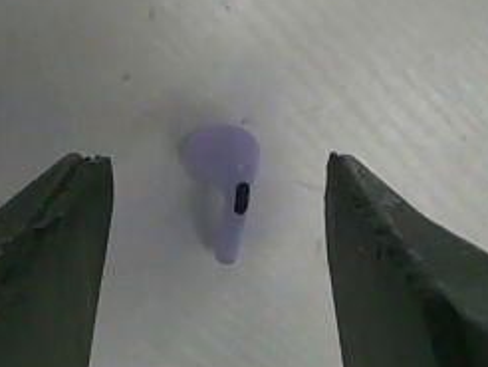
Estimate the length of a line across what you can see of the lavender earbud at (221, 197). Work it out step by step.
Real size ≈ 3.3 cm
Opposite edges: (221, 125), (221, 262)
Apparent size = 262 − 125 = 137 px
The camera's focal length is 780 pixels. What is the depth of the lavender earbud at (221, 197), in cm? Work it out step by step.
Distance from the camera = focal length × real size / apparent size = 780 × 3.3 / 137 = 18.8 cm
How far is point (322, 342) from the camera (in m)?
0.190
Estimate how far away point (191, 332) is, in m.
0.186
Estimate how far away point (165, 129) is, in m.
0.179
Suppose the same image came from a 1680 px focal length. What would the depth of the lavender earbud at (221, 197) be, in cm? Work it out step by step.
Distance from the camera = focal length × real size / apparent size = 1680 × 3.3 / 137 = 40.5 cm
